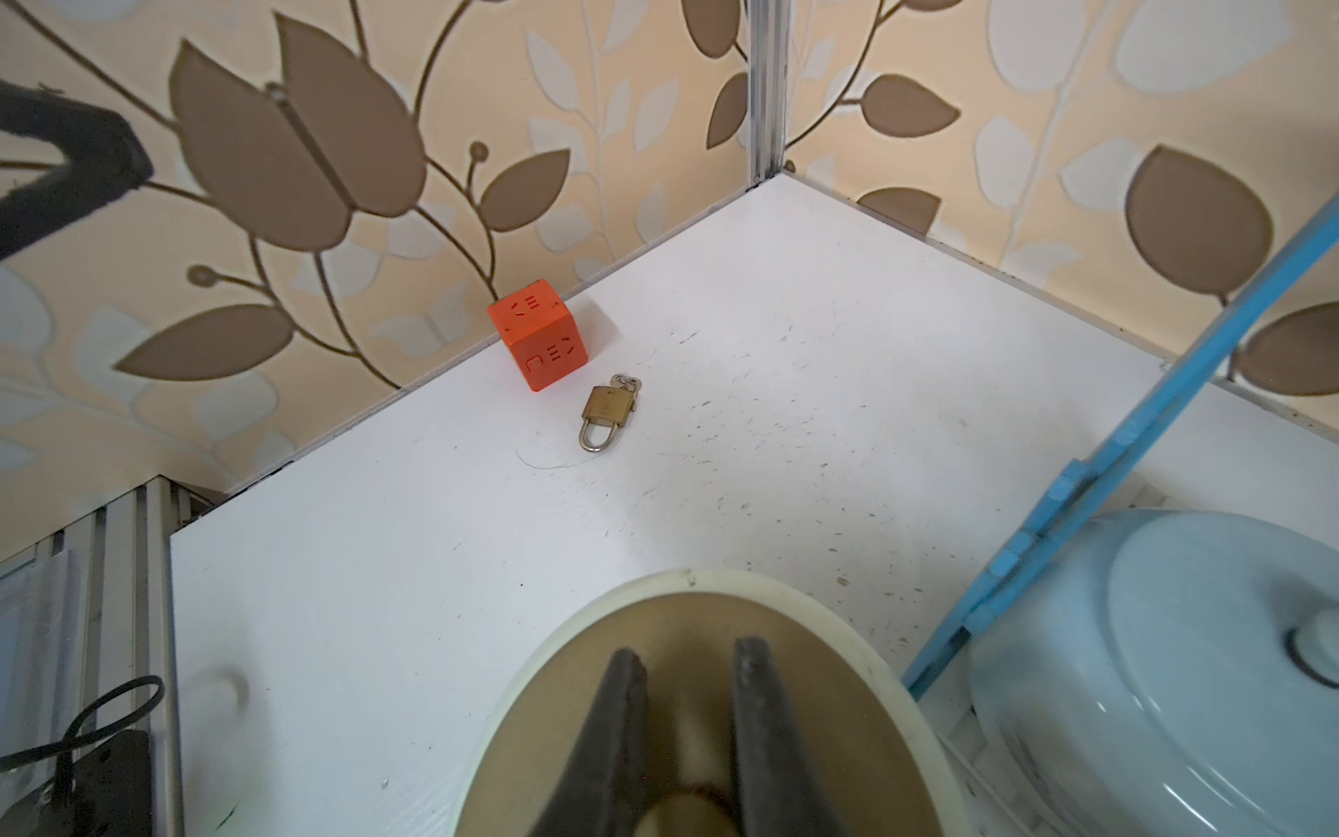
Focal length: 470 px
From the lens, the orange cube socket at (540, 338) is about 16 inches away.
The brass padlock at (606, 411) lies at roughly 16 inches from the camera.
